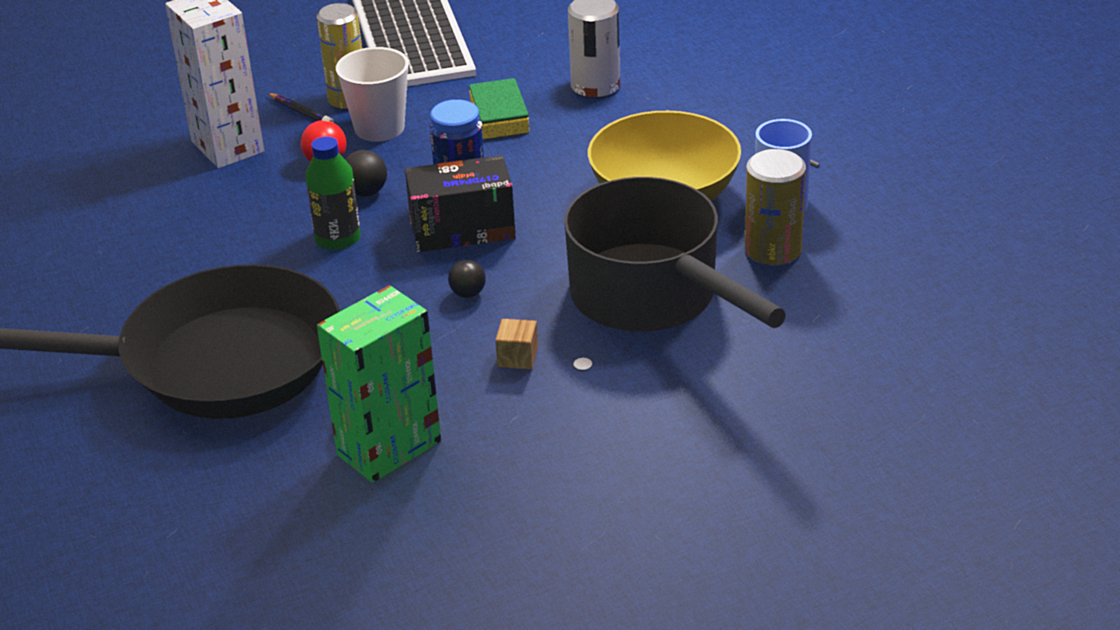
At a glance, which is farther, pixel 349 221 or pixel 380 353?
pixel 349 221

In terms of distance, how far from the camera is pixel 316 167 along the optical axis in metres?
2.11

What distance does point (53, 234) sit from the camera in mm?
2218

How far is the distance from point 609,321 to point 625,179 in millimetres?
178

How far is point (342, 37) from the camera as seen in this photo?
2.35m

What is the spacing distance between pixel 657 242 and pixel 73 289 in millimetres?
682

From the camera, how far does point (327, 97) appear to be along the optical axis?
243.2cm

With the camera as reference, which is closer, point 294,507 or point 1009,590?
point 1009,590

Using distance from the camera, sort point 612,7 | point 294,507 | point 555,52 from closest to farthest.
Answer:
point 294,507 → point 612,7 → point 555,52

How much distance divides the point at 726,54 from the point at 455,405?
31.45 inches

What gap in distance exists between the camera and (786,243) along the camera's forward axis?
2.09 metres

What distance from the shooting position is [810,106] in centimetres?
238.3

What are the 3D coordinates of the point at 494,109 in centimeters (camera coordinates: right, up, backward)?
(-8.5, 26.4, -235.2)

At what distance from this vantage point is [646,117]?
225.9cm

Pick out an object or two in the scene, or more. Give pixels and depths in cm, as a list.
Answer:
- cube (517, 344): 195.7 cm
- bowl (667, 150): 226.9 cm

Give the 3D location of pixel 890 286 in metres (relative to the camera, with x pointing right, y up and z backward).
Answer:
(0.373, 0.032, -2.069)

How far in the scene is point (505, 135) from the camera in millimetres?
2352

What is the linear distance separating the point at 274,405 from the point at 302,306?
159 mm
